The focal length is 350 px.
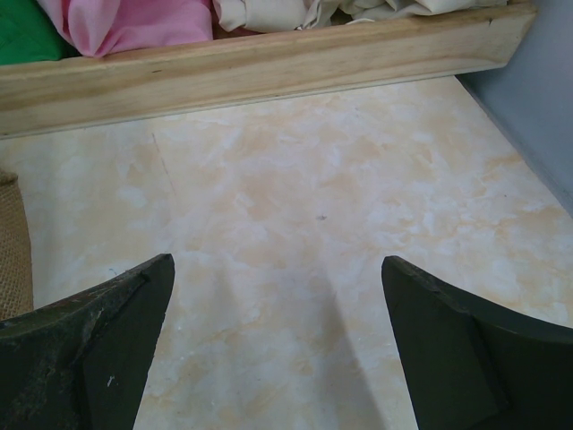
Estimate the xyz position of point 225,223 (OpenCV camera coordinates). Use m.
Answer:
(-0.041, 0.004, 0.236)

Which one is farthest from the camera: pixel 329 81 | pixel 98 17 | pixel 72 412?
pixel 329 81

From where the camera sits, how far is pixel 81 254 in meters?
0.22

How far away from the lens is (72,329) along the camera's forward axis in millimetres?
79

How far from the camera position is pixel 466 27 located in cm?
27.9

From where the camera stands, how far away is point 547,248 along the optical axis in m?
0.23

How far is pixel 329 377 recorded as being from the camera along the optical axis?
0.19 m

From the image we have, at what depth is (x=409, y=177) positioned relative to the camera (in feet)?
0.85

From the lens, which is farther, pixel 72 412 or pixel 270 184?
pixel 270 184

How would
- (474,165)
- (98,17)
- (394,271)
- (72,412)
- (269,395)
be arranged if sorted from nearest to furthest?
(72,412) < (394,271) < (269,395) < (98,17) < (474,165)

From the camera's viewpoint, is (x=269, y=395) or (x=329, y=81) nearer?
(x=269, y=395)

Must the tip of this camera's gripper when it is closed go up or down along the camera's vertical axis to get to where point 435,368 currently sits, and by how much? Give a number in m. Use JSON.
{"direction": "down", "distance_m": 0.023}

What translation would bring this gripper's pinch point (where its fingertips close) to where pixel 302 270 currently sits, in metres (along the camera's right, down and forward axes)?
(0.013, 0.013, 0.069)

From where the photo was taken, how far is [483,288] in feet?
0.70

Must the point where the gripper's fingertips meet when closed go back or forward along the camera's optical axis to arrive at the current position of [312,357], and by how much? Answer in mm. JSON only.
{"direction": "forward", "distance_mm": 42}

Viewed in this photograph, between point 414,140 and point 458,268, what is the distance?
0.363 feet

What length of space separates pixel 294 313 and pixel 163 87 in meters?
0.20

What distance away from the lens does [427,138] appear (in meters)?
0.28

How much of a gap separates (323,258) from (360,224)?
1.43 inches

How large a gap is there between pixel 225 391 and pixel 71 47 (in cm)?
25.2

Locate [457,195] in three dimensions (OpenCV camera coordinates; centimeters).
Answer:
(12.3, -1.6, 25.0)

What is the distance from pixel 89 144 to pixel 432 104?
0.28 meters

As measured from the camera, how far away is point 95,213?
23.9 centimetres

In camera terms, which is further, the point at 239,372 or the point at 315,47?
the point at 315,47

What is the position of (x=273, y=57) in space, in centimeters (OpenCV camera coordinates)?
(-1.0, -12.3, 26.7)

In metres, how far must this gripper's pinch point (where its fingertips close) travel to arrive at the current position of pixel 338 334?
0.07

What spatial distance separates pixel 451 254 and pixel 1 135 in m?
0.34
